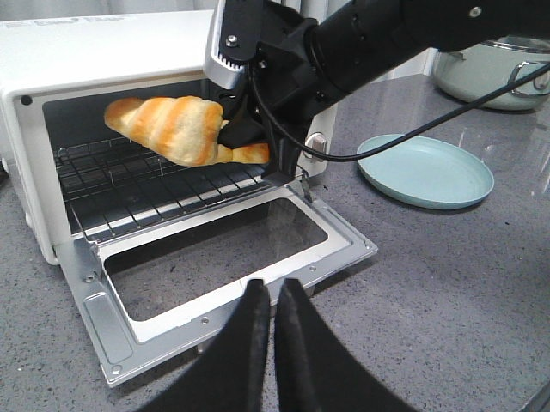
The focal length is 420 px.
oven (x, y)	(104, 51)
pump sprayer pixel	No pump sprayer in this image.
